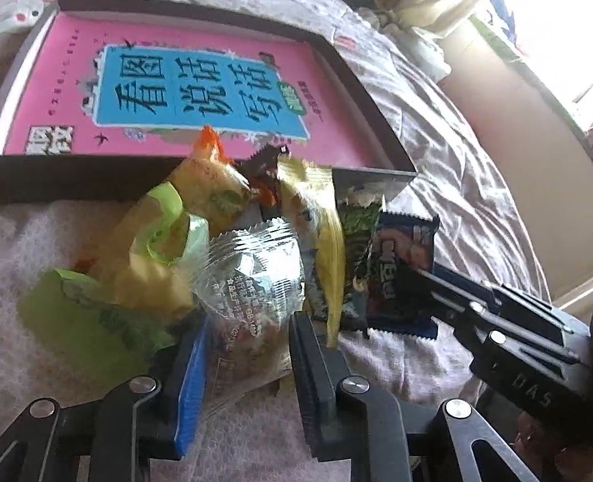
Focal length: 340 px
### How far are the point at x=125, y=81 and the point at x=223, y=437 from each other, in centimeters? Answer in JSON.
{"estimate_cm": 25.2}

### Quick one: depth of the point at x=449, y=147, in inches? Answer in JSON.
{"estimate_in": 15.9}

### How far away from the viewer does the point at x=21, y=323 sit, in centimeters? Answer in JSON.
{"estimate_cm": 10.9}

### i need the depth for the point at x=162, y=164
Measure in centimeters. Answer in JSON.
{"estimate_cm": 16.0}

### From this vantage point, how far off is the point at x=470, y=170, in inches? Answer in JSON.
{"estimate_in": 16.7}

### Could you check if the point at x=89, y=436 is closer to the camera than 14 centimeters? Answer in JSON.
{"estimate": true}

